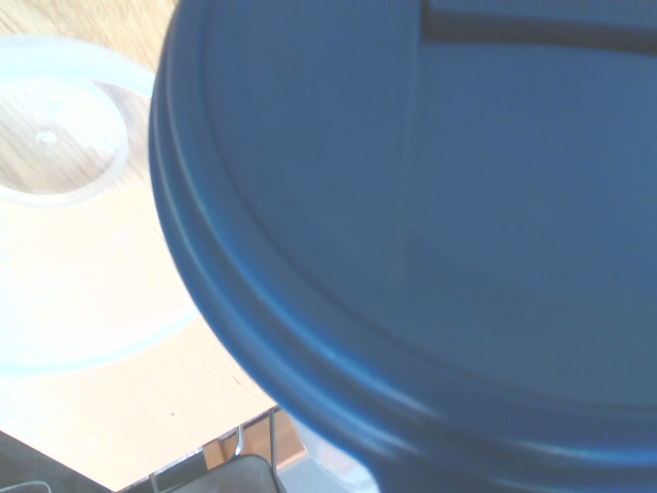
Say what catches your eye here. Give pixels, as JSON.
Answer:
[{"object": "lid", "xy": [430, 225]}]

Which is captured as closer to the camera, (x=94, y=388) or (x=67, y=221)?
(x=67, y=221)

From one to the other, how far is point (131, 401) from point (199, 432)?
10.5 centimetres

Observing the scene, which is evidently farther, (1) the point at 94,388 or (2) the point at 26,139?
(1) the point at 94,388

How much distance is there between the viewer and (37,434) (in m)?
0.523

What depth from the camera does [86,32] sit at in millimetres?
303

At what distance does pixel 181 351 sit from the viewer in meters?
0.512

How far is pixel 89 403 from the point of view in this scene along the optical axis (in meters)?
0.516

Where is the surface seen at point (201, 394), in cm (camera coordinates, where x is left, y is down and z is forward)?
(11.6, 14.0, 56.8)

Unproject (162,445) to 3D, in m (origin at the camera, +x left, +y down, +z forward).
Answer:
(0.162, 0.199, 0.610)

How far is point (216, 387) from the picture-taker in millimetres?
566

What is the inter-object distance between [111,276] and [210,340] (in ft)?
0.442

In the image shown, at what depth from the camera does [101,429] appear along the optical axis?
1.812ft

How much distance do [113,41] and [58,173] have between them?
0.082 meters

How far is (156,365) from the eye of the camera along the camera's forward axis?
1.683 ft

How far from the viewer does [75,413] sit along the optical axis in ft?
1.705

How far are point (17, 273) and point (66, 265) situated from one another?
0.027 metres
